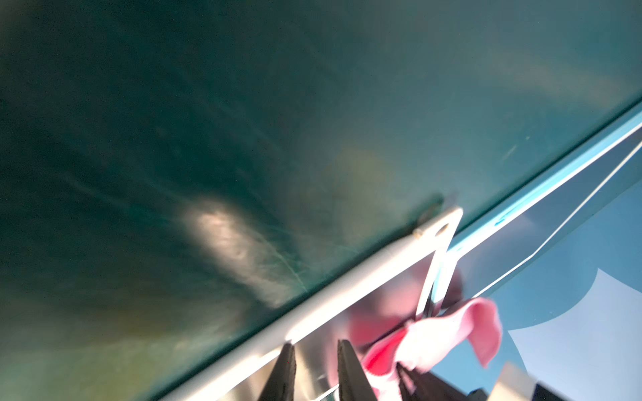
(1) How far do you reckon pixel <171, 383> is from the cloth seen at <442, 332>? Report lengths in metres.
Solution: about 0.242 metres
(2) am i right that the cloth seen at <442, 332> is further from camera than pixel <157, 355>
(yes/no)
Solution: yes
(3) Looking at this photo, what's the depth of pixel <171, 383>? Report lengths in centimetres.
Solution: about 8.3 centimetres
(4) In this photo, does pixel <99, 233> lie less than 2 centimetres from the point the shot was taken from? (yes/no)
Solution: no
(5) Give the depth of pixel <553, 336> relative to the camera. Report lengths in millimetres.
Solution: about 472 millimetres
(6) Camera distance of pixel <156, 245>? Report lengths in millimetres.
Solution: about 44 millimetres
